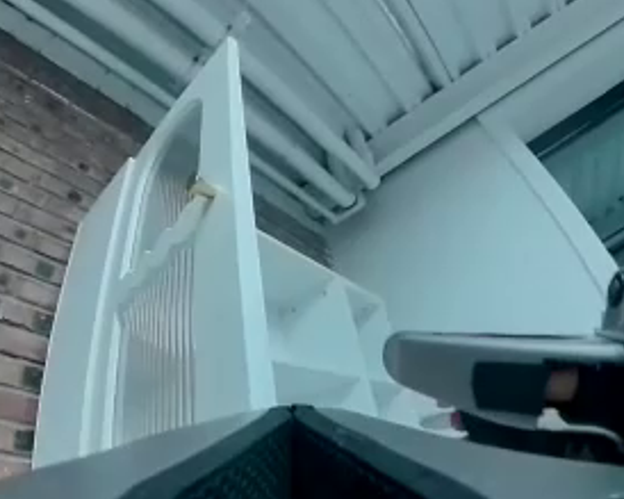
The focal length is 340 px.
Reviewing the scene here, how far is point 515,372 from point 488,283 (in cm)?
138.1

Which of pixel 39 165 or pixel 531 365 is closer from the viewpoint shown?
pixel 531 365

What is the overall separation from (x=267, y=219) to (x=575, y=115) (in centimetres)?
177.1

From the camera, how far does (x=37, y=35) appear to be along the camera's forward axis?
2.631ft

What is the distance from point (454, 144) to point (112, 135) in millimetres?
1551

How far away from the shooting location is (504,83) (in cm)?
149.3

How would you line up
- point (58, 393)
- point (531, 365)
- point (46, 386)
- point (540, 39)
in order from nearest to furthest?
point (531, 365) → point (58, 393) → point (46, 386) → point (540, 39)

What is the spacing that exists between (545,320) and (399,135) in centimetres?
114.0

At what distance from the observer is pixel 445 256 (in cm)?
149.0

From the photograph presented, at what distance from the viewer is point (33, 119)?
0.725 meters

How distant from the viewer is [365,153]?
5.553 feet

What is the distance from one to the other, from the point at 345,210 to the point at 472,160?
67.2cm

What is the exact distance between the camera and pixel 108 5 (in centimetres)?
77.4

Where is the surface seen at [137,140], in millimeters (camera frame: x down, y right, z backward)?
(-376, -592, -1055)

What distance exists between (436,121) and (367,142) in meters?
0.387

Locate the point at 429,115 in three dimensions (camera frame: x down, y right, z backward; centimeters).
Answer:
(-70.0, 62.0, -169.7)

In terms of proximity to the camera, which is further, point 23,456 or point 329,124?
point 329,124

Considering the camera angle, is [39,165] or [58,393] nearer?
[58,393]

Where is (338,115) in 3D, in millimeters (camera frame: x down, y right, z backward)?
(-698, 142, -1715)

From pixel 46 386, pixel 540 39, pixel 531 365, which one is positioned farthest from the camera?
pixel 540 39

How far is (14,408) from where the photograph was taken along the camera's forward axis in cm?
44.4

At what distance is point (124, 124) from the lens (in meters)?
1.031

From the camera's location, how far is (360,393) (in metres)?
0.847
